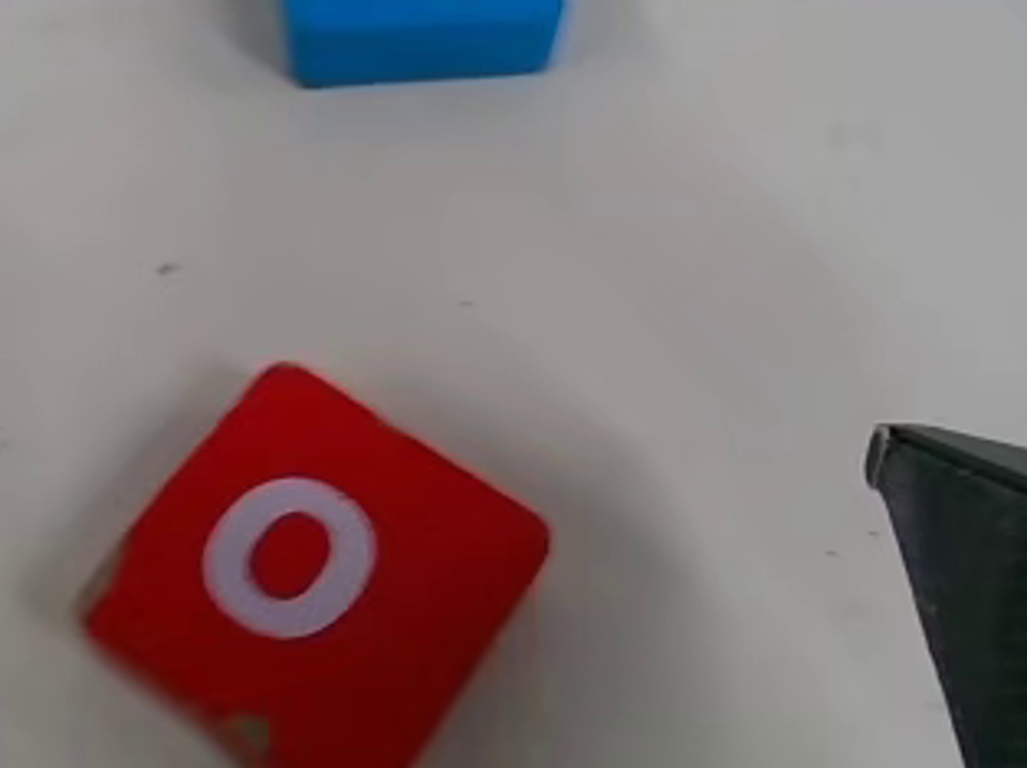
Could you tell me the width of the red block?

3.4 centimeters

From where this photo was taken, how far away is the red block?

12.1 centimeters

